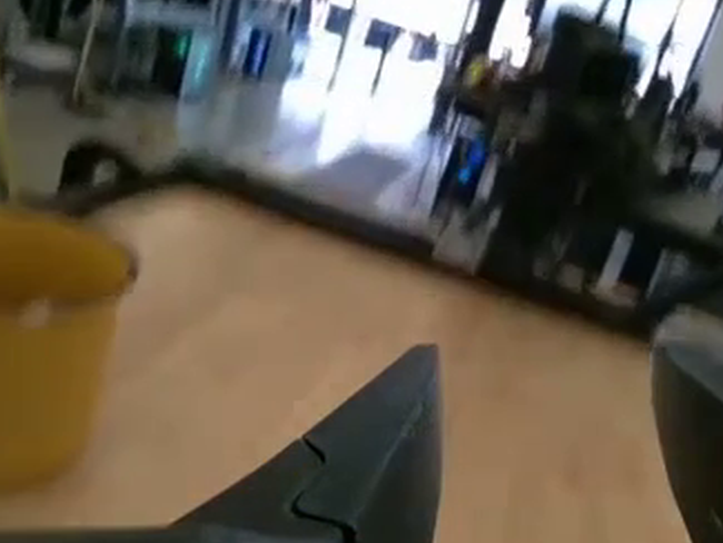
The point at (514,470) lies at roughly 465mm from the camera.
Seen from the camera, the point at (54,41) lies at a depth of 4982mm.
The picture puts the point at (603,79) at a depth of 589mm.
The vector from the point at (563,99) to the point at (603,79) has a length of 42mm.
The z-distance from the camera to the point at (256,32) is 5567mm.
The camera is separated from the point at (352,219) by 819mm.
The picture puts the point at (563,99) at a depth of 585mm.
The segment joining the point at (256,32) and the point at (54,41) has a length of 1369mm.
